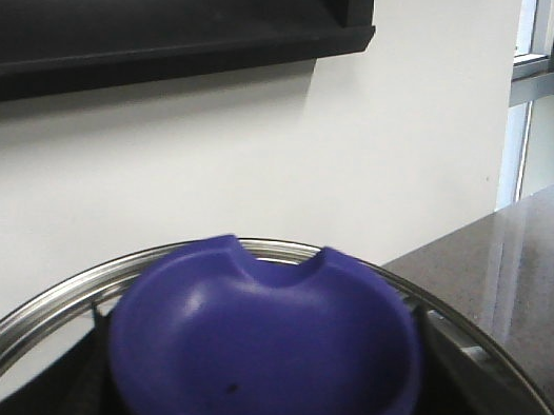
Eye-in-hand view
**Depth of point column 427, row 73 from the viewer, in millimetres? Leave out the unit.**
632

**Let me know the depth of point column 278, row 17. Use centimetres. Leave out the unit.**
41

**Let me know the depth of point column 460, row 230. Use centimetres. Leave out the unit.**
79

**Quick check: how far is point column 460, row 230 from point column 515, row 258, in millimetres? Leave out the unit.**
95

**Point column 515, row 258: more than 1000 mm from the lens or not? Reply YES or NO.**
NO

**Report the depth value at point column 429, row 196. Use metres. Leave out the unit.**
0.71

